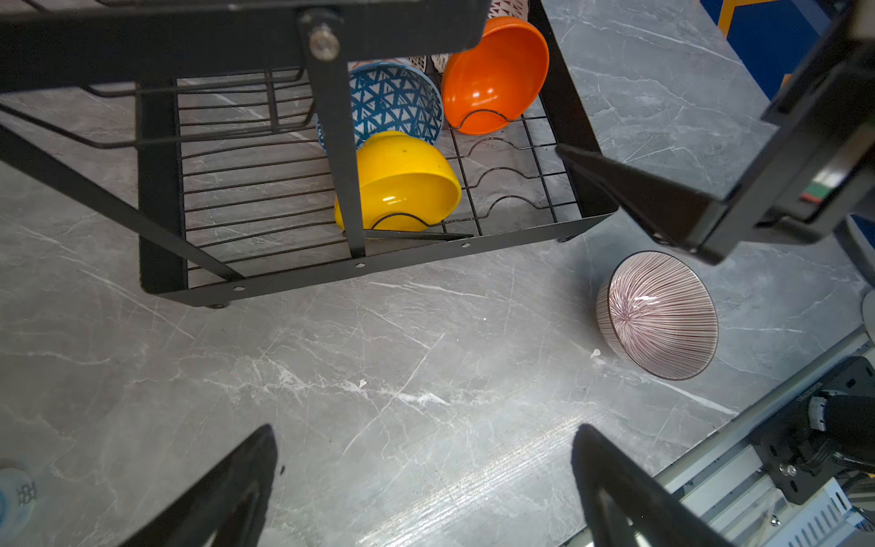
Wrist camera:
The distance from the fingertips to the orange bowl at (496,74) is 354 millimetres.
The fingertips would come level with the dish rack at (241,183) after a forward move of 257 millimetres.
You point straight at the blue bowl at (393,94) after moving 30 millimetres to the left and 94 millimetres up.
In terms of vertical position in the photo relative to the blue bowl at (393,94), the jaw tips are further down.
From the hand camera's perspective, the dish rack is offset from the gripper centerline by 18 millimetres up.
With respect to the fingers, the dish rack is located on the left.
